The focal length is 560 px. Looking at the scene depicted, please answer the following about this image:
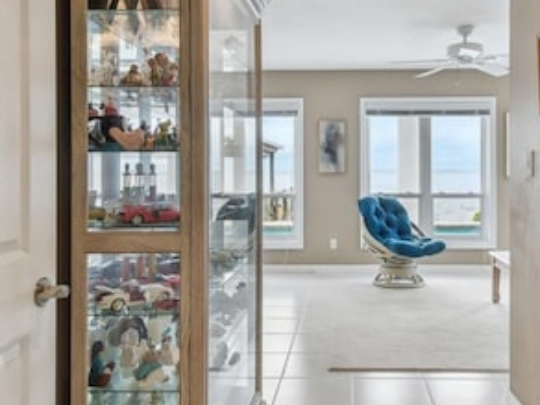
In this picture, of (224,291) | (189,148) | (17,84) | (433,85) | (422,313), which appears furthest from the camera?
(433,85)

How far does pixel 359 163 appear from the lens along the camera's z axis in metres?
6.98

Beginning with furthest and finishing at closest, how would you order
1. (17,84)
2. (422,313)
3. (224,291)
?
1. (422,313)
2. (224,291)
3. (17,84)

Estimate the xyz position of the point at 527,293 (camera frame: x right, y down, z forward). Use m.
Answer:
(1.25, 0.44, 2.63)

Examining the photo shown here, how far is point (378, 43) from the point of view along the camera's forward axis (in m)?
5.45

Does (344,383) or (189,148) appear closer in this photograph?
(189,148)

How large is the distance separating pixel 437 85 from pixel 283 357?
4.32 metres

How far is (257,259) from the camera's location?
9.66 ft

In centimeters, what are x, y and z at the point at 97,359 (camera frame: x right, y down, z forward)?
(-52, 48, 185)

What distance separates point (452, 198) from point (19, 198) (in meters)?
6.28

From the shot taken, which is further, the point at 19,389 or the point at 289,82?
the point at 289,82

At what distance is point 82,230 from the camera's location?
1.77 meters

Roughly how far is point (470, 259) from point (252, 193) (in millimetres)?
4910

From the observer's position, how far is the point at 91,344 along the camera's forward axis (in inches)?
72.2

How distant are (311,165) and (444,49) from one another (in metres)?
2.23

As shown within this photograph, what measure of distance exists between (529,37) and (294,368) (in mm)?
2420

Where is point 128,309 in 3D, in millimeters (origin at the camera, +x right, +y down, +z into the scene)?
(-429, 329, 1860)

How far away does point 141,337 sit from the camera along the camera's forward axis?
186cm

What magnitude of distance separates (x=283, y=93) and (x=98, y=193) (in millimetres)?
5517

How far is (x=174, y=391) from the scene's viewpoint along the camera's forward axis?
1834mm

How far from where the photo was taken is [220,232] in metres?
2.10

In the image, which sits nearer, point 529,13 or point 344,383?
point 529,13

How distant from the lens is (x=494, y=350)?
12.6 ft
